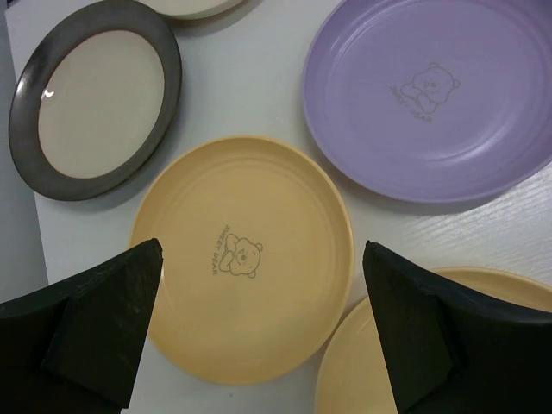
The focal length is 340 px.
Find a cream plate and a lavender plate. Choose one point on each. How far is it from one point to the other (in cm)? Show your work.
Cream plate: pixel (247, 219), depth ~ 29.2 cm
Lavender plate: pixel (428, 92), depth ~ 26.9 cm
Offset in the image plane ~ 17.8 cm
Depth offset = 29.2 - 26.9 = 2.3 cm
Straight-line distance = sqrt(offset in the image plane**2 + depth offset**2) = sqrt(17.8**2 + 2.3**2) = 17.9 cm
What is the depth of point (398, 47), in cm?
28.3
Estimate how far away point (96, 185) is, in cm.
33.9
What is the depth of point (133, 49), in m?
0.376
